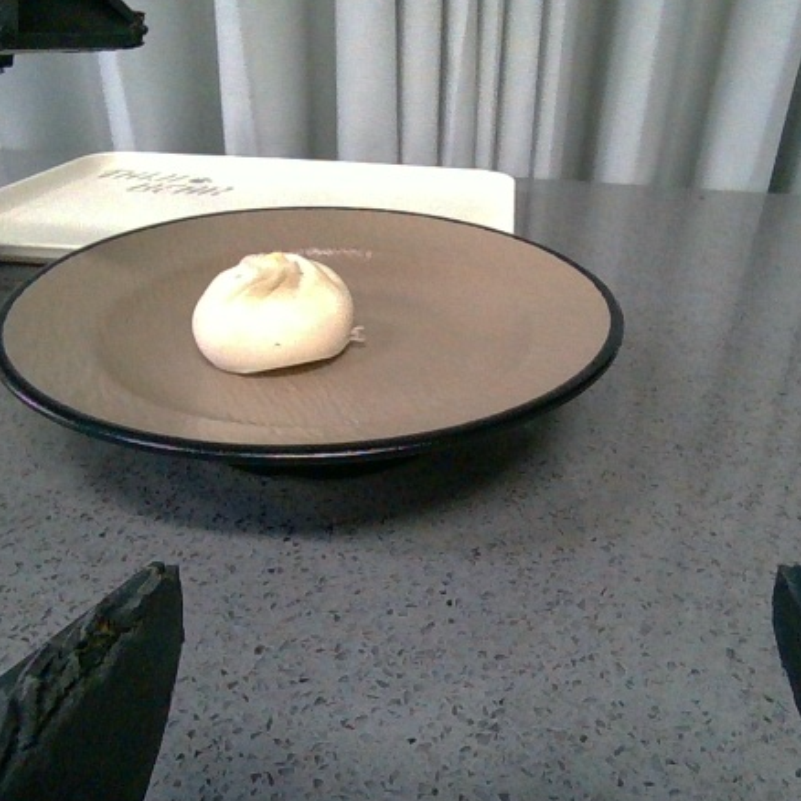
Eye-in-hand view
the bun at x=271, y=311 width estimate:
58 millimetres
the plate at x=586, y=341 camera range:
245 millimetres
